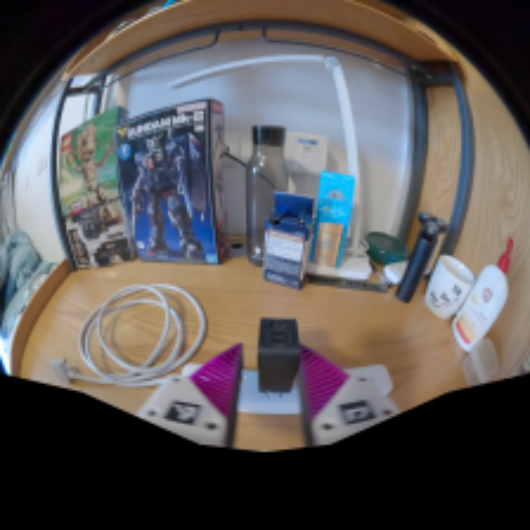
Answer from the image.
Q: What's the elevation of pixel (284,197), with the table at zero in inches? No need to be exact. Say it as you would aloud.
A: six inches
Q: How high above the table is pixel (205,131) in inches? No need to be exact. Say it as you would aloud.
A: ten inches
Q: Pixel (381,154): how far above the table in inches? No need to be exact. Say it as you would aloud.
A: nine inches
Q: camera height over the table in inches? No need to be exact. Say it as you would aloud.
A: nine inches
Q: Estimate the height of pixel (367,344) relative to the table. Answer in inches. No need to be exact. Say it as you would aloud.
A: zero inches
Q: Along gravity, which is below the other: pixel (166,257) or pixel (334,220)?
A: pixel (166,257)
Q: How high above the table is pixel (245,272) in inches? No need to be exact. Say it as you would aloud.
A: zero inches
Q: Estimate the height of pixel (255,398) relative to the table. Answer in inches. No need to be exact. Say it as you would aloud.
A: one inch
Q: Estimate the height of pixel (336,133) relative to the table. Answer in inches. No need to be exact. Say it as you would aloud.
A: ten inches
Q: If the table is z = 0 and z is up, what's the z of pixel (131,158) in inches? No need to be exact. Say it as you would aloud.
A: nine inches
